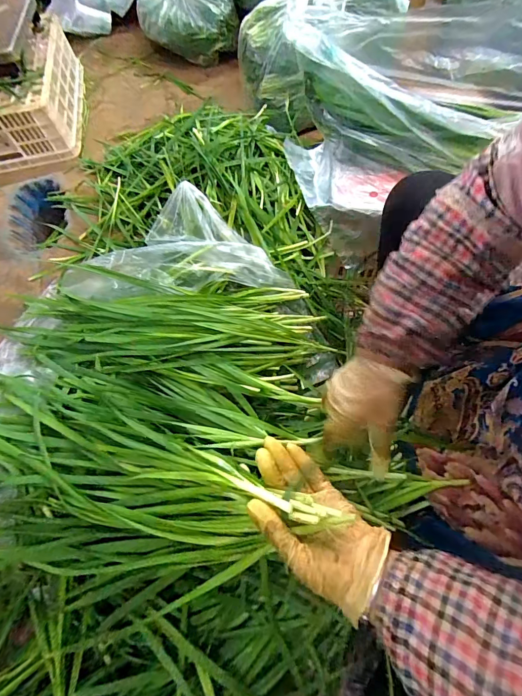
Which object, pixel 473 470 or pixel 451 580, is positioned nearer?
pixel 451 580

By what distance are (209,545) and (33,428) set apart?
0.289 metres

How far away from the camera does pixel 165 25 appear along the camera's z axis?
3.830 feet

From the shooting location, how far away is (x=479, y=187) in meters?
0.278

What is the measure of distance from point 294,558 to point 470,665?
0.128 metres

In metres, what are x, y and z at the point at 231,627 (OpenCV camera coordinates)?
(-0.033, 0.316, 0.470)

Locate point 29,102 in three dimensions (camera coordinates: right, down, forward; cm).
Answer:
(-66.3, -70.9, 95.2)

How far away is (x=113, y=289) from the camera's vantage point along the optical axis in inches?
24.29

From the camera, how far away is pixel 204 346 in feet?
1.896

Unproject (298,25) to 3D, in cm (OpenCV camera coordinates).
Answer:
(5.6, -49.2, 47.7)

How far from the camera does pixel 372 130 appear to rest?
622 mm

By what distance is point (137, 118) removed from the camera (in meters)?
1.203

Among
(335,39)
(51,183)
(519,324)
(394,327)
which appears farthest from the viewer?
(51,183)

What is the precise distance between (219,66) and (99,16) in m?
0.575

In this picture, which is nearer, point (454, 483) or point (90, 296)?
point (454, 483)

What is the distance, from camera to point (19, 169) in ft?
3.609

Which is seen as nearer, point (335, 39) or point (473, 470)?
point (473, 470)

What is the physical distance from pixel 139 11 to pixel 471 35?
1.398 meters

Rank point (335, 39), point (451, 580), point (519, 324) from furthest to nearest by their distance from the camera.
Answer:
point (335, 39) → point (519, 324) → point (451, 580)

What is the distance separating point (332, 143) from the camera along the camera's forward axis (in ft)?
2.166

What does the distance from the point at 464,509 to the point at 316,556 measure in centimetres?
18.9

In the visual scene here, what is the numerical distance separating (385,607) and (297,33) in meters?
0.692

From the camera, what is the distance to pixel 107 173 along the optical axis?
2.802ft
